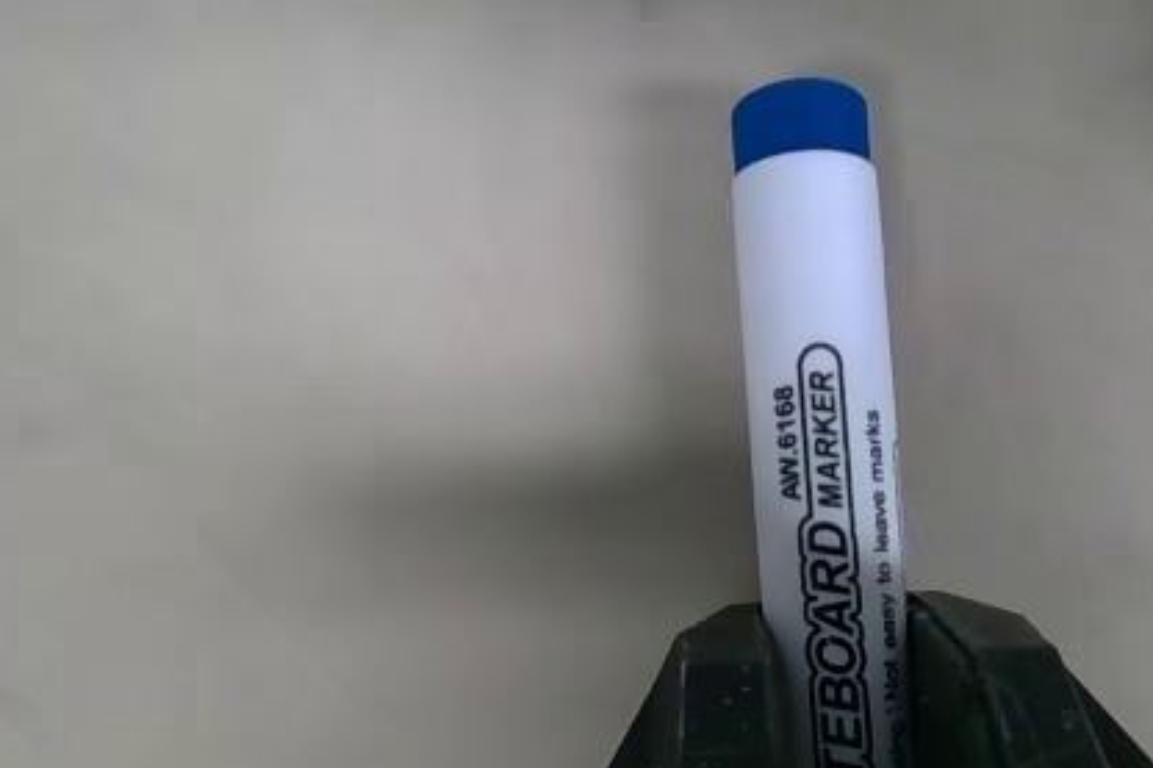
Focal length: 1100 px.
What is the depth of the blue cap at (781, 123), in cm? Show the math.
Actual span: about 1.2 cm
Endpoints: (732, 128), (867, 116)
Span in pixels = sqrt((867 - 732)^2 + (128 - 116)^2) = 136 px
Depth = focal length * actual span / span in pixels = 1100 * 1.2 / 136 = 9.7 cm
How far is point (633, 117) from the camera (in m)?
0.114
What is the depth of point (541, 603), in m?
0.111
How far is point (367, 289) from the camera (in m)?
0.115
